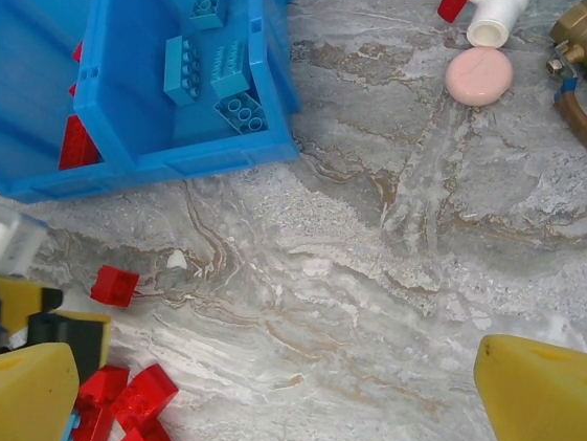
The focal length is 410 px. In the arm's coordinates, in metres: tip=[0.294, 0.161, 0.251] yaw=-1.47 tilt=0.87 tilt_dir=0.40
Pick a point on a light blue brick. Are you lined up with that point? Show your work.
Light blue brick: pixel (243, 113)
Spot straight below the gripper: (384, 360)
Gap right in the picture ≈ -0.100 m
Gap up in the picture ≈ 0.217 m
Picture right, in the arm's axes = (cos(yaw), sin(yaw)) = (cos(-1.47), sin(-1.47)) = (0.101, -0.995)
Picture up, in the arm's axes = (-sin(yaw), cos(yaw)) = (0.995, 0.101)
Move = gap right · picture right + gap up · picture up = -0.100 · (0.101, -0.995) + 0.217 · (0.995, 0.101) = (0.206, 0.121) m
Goal = tip + move = (0.294, 0.161) + (0.206, 0.121) = (0.500, 0.282) m
Distance to move = √(0.206² + 0.121²) = 0.239 m
Lined up (within 0.02 m)? 0.239 ≥ 0.02, so no
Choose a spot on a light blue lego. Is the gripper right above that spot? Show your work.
Light blue lego: pixel (180, 80)
Spot straight below the gripper: (384, 360)
Gap right in the picture ≈ -0.160 m
Gap up in the picture ≈ 0.262 m
Picture right, in the arm's axes = (cos(yaw), sin(yaw)) = (cos(-1.47), sin(-1.47)) = (0.101, -0.995)
Picture up, in the arm's axes = (-sin(yaw), cos(yaw)) = (0.995, 0.101)
Move = gap right · picture right + gap up · picture up = -0.160 · (0.101, -0.995) + 0.262 · (0.995, 0.101) = (0.245, 0.186) m
Goal = tip + move = (0.294, 0.161) + (0.245, 0.186) = (0.539, 0.347) m
Distance to move = √(0.245² + 0.186²) = 0.308 m
Lined up (within 0.02 m)? 0.308 ≥ 0.02, so no
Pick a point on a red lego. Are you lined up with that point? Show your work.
Red lego: pixel (113, 289)
Spot straight below the gripper: (384, 360)
Gap right in the picture ≈ -0.224 m
Gap up in the picture ≈ 0.064 m
Picture right, in the arm's axes = (cos(yaw), sin(yaw)) = (cos(-1.47), sin(-1.47)) = (0.101, -0.995)
Picture up, in the arm's axes = (-sin(yaw), cos(yaw)) = (0.995, 0.101)
Move = gap right · picture right + gap up · picture up = -0.224 · (0.101, -0.995) + 0.064 · (0.995, 0.101) = (0.041, 0.229) m
Goal = tip + move = (0.294, 0.161) + (0.041, 0.229) = (0.335, 0.390) m
Distance to move = √(0.041² + 0.229²) = 0.233 m
Lined up (within 0.02 m)? 0.233 ≥ 0.02, so no
